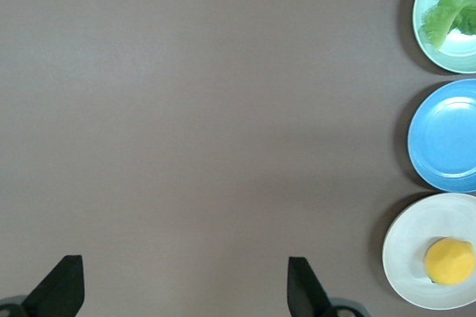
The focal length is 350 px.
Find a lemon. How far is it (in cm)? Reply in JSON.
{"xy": [450, 258], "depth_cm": 60.2}
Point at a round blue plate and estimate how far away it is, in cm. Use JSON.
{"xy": [450, 127], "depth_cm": 60.5}
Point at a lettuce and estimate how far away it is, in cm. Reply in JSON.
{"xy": [462, 9], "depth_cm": 56.3}
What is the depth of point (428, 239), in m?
0.64
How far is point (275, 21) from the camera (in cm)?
58.7
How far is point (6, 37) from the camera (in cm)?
59.8
